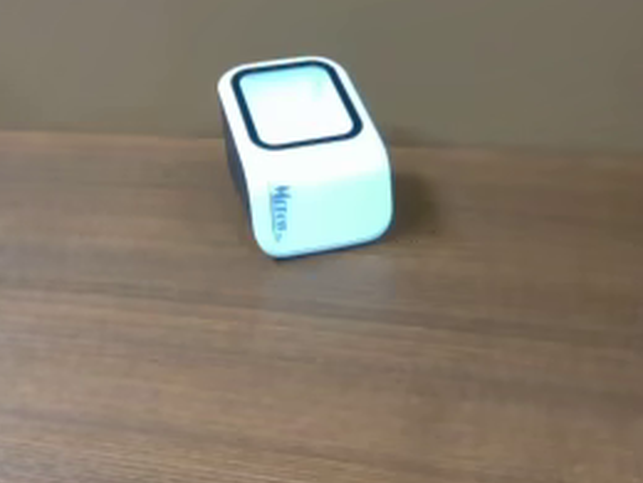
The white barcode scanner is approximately 94 mm in width.
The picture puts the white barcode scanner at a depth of 483 mm.
